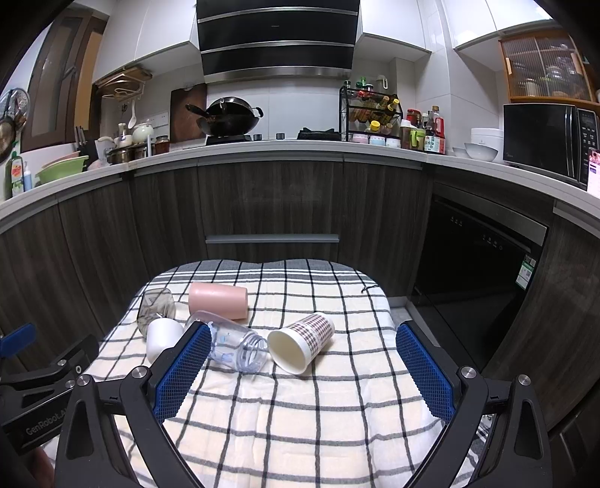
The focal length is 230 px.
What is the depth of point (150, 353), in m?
0.257
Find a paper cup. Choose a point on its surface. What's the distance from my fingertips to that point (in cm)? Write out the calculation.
Where the fingertips would meet: at (305, 321), depth ≈ 12.9 cm
Paper cup: at (294, 344), depth ≈ 28.9 cm
Forward = object depth - fingertip depth = 28.9 - 12.9 = 16.0 cm
Right of the fingertips ≈ -1.3 cm
Down from the fingertips ≈ 7.7 cm
Distance = sqrt(forward^2 + right^2 + down^2) = sqrt(16.0^2 + (-1.3)^2 + 7.7^2) = 17.8 cm
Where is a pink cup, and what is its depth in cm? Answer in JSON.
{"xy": [225, 300], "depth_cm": 38.6}
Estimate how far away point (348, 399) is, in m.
0.266
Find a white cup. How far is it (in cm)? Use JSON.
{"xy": [165, 332], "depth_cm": 28.6}
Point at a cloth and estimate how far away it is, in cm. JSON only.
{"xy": [353, 420], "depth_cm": 23.5}
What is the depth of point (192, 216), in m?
0.911
